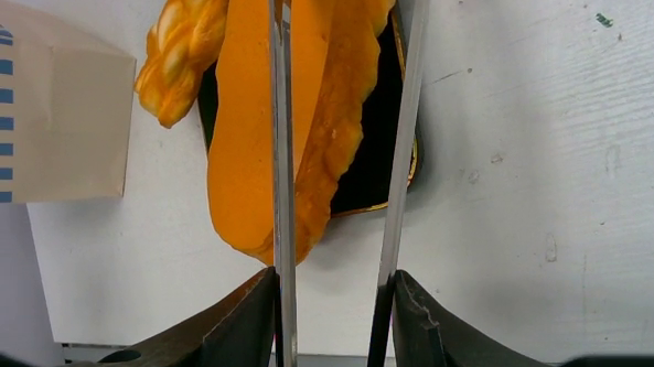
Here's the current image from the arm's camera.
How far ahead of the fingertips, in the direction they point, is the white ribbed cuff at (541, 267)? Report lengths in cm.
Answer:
Not in frame
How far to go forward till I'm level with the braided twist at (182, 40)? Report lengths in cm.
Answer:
20.4 centimeters
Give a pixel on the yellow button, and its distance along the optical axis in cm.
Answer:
Not found
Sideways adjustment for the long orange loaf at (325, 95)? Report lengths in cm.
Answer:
Left by 0.8 centimeters
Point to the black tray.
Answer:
(375, 161)
